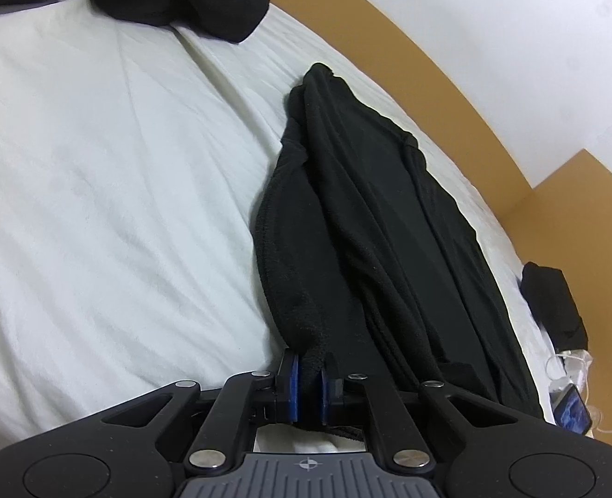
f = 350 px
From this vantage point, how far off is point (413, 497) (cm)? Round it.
about 5 cm

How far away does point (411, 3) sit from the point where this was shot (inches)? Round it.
about 35 in

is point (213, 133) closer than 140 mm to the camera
no

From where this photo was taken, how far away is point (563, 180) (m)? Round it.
about 1.12 m

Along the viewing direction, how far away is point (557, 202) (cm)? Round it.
about 111 cm

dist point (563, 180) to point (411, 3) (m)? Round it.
about 0.89 m

